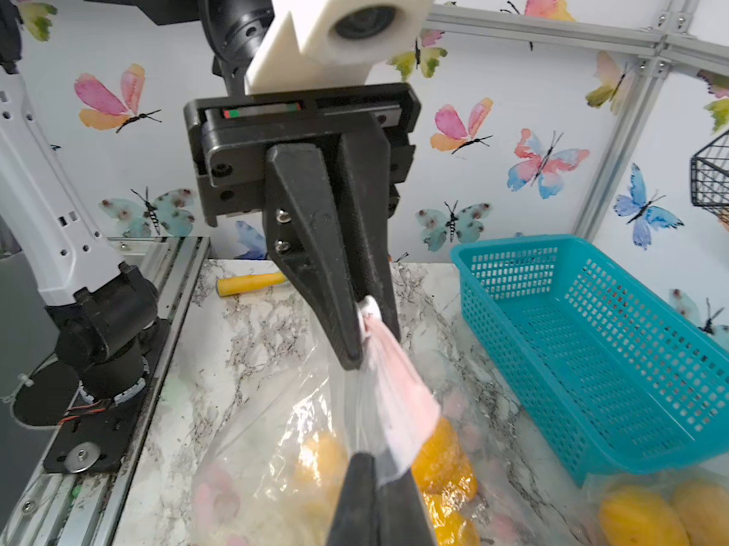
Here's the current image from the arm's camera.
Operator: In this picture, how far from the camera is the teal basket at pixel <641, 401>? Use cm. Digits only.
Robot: 56.0
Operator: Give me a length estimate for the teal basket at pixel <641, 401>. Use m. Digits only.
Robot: 0.355
